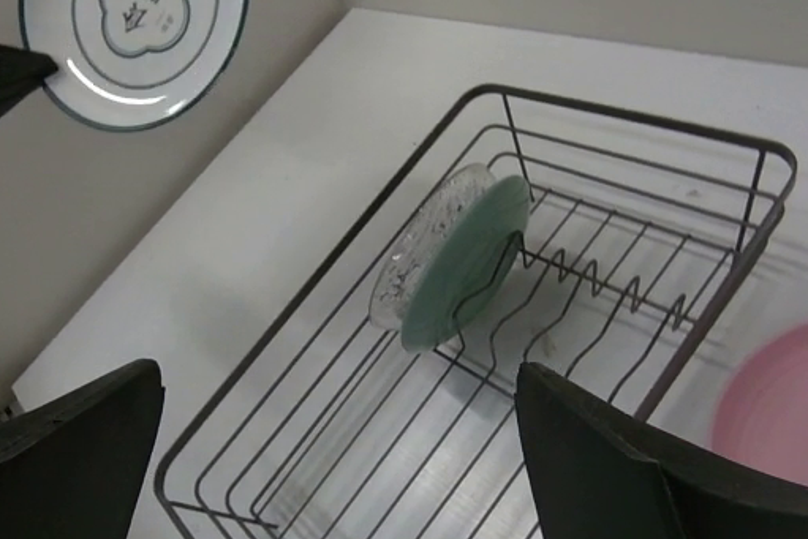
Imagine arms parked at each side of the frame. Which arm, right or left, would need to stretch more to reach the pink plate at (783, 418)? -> Left
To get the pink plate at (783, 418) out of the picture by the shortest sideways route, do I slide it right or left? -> Right
